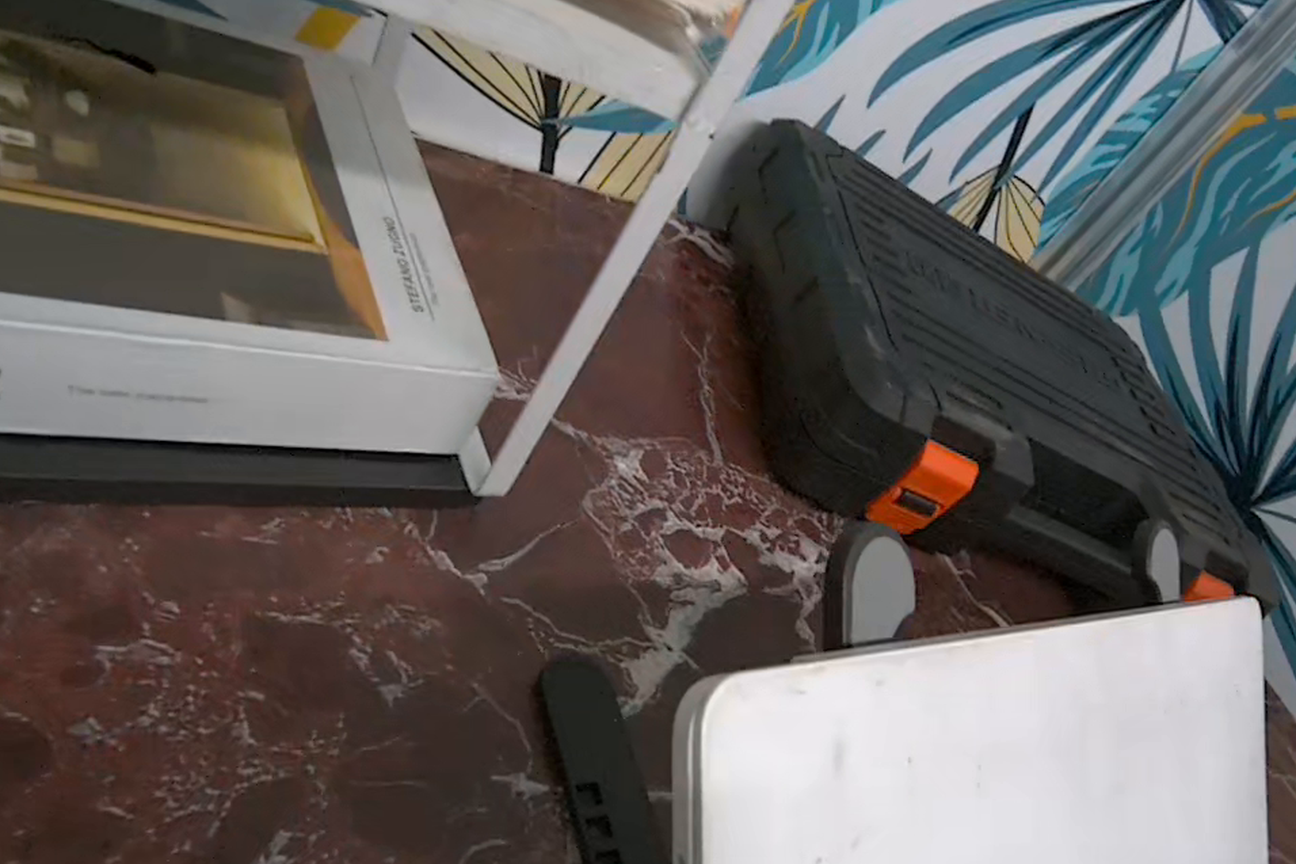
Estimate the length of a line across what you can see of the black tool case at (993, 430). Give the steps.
Real size ~ 36.1 cm
Opposite edges: (747, 272), (1244, 593)
Size in pixels = sqrt((1244 - 747)**2 + (593 - 272)**2) = 592 px
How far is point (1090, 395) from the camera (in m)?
0.59
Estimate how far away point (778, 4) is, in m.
0.23
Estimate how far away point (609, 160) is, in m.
0.59
